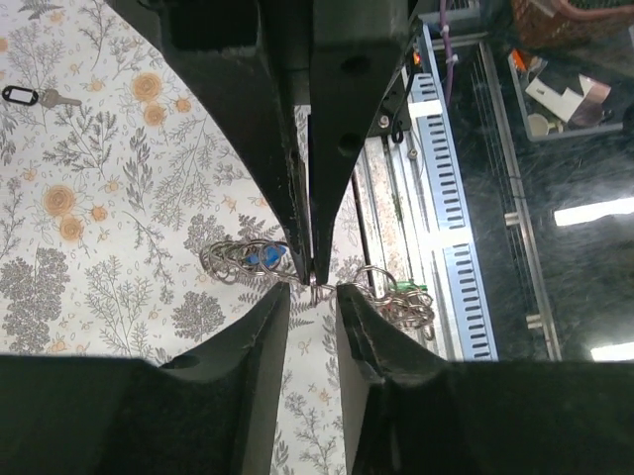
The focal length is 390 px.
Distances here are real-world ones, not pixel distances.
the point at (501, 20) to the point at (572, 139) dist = 7.2 inches
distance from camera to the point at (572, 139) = 19.1 inches
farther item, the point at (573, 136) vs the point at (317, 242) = the point at (573, 136)
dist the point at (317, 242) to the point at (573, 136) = 19.1 inches
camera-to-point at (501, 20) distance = 20.0 inches
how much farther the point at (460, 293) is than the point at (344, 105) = 14.2 inches
